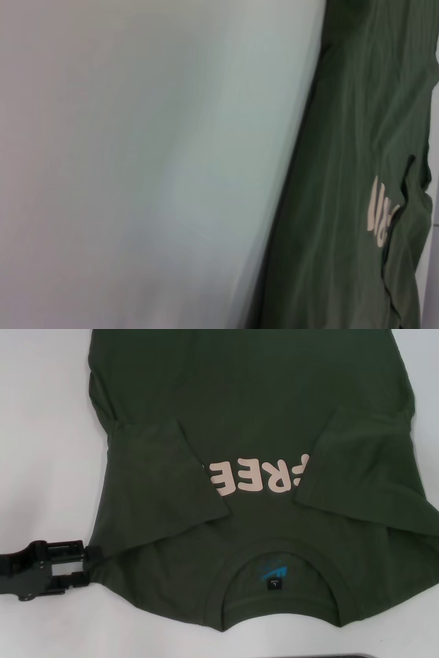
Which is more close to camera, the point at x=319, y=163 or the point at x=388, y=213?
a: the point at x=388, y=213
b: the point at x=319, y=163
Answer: b: the point at x=319, y=163
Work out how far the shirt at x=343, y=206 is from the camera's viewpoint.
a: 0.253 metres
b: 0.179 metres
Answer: a: 0.253 metres
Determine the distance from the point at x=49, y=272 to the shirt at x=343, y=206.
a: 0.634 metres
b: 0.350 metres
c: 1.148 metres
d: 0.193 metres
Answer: d: 0.193 metres
